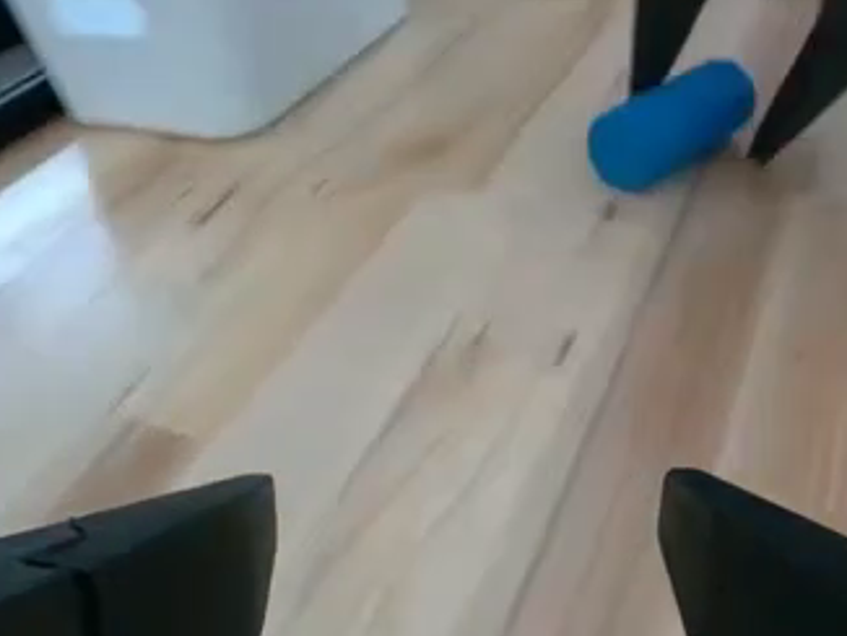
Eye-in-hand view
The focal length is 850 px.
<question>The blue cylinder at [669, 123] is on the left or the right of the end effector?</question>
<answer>From what I can see, right.</answer>
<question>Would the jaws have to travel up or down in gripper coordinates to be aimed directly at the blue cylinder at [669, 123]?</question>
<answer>Shift up.</answer>
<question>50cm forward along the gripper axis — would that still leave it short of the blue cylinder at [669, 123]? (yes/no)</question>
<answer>no</answer>
